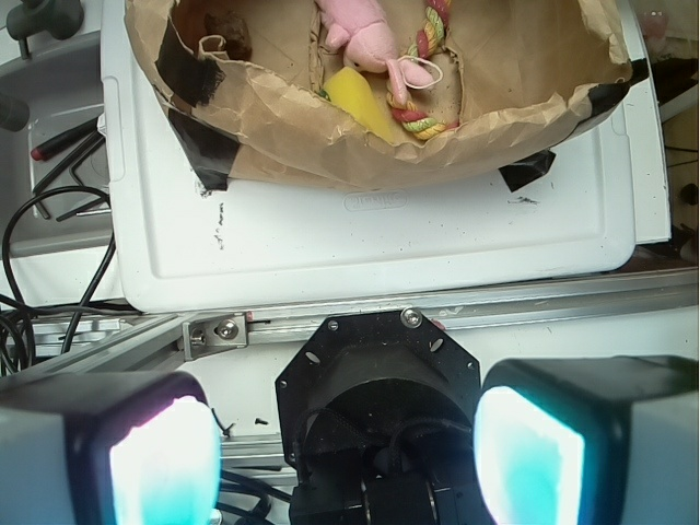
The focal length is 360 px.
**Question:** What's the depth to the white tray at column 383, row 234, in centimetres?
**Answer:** The camera is 29.2 centimetres from the white tray at column 383, row 234.

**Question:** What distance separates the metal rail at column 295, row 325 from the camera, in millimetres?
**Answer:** Depth: 306 millimetres.

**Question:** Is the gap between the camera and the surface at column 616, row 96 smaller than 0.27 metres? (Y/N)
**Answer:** Y.

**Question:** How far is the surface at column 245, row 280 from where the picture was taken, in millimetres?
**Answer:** Its depth is about 300 millimetres.

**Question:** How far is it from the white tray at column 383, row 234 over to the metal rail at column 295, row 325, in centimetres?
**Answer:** approx 10.5 centimetres

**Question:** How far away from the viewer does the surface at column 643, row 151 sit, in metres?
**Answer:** Estimated at 0.278 metres.

